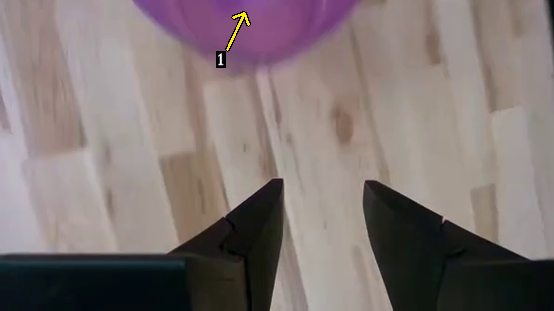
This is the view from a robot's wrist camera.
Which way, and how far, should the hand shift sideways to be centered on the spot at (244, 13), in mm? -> 57 to the left
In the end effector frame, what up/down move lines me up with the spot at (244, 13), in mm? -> 74 up
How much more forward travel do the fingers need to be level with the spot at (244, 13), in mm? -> 174
